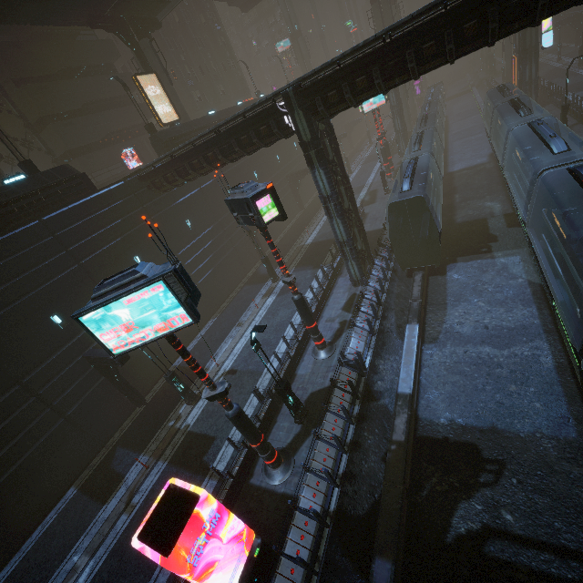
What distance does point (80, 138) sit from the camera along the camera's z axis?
2752 cm

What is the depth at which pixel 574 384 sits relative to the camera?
10945mm

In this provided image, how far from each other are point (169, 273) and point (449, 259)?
19.2 metres

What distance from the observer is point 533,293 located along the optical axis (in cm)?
1497

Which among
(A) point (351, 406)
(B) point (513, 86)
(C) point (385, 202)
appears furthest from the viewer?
(B) point (513, 86)

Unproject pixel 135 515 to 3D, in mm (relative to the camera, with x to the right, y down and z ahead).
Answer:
(-6846, 9800, 12773)

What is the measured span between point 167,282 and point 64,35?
1493 inches

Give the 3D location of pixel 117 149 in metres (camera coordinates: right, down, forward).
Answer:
(-18.15, -14.74, 30.33)

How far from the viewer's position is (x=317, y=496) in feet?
32.8

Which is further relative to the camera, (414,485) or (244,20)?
(244,20)

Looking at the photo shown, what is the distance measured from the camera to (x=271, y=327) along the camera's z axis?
2017 cm

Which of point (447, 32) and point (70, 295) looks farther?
point (70, 295)

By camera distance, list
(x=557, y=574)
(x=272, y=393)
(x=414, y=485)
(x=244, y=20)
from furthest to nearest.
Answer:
(x=244, y=20) > (x=272, y=393) > (x=414, y=485) > (x=557, y=574)

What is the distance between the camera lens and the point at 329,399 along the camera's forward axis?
13.5m

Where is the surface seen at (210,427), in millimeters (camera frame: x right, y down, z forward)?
(-4166, 7037, 15062)

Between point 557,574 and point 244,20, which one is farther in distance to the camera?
point 244,20

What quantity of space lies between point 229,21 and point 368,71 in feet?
277

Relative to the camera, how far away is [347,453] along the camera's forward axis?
441 inches

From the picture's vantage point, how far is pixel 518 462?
9.78 meters

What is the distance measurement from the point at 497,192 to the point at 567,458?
22.2 meters

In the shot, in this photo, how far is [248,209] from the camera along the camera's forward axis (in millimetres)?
11344

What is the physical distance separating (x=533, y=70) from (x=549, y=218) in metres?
30.1

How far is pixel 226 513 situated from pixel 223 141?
58.8 ft
